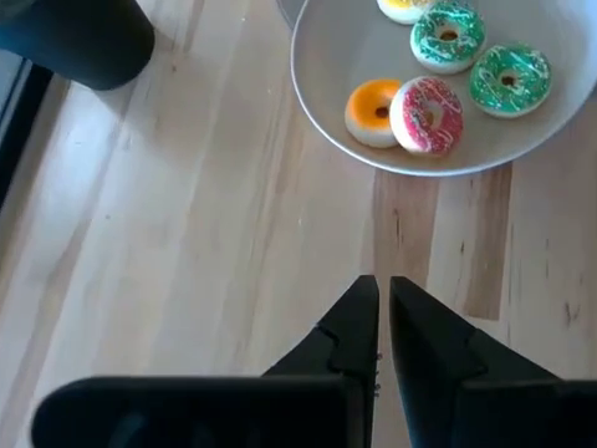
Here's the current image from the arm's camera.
For a two-finger grasp, how wide is the teal-green iced donut at column 511, row 72? -> Roughly 4.7 centimetres.
In this picture, how far from the camera is the small plate? -> Roughly 29.3 centimetres.
What is the distance between the camera and the yellow donut at column 367, row 123? -> Roughly 24.9 centimetres.
